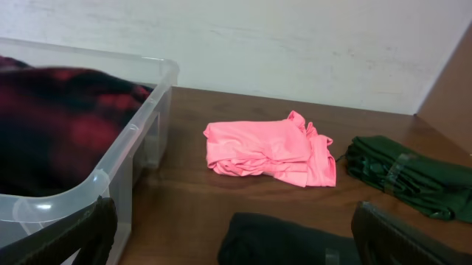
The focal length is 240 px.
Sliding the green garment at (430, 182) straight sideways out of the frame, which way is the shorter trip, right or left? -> Right.
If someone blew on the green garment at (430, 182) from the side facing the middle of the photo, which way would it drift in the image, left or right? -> Right.
